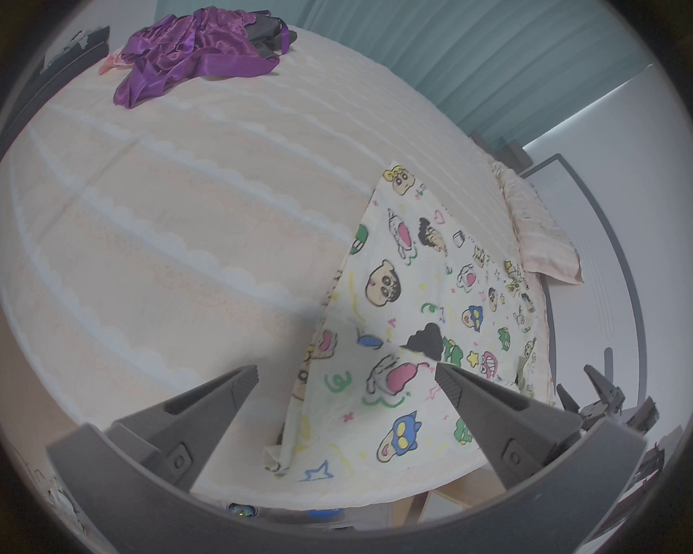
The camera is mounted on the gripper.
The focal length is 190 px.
<question>Tell me the distance from the camera to the spot at pixel <194, 313>.
A: 1.3 centimetres
B: 5.1 centimetres
C: 10.1 centimetres
D: 2.6 centimetres</question>
<answer>C</answer>
<question>How far off is the spot at pixel <449, 274> from whoever took this picture?
A: 35.0 centimetres
B: 10.5 centimetres
C: 23.4 centimetres
D: 15.6 centimetres</question>
<answer>C</answer>
<question>ok so the spot at pixel <363, 352> and the spot at pixel <327, 429>, which one is further away from the camera in this shot
A: the spot at pixel <327, 429>
B: the spot at pixel <363, 352></question>
<answer>B</answer>
<question>How far does the spot at pixel <247, 168> lie from the point of view of this shot?
A: 7.7 centimetres
B: 28.0 centimetres
C: 14.7 centimetres</question>
<answer>C</answer>
<question>Using depth, how far is the spot at pixel <363, 352> from the spot at pixel <446, 411>?
A: 13.0 centimetres
B: 6.9 centimetres</question>
<answer>A</answer>
<question>What's the z-distance of the spot at pixel <446, 411> from the camera?
A: 32.9 centimetres
B: 15.6 centimetres</question>
<answer>B</answer>
<question>What is the distance between the camera and the spot at pixel <183, 320>?
A: 9.7 centimetres
B: 15.1 centimetres
C: 23.5 centimetres</question>
<answer>A</answer>
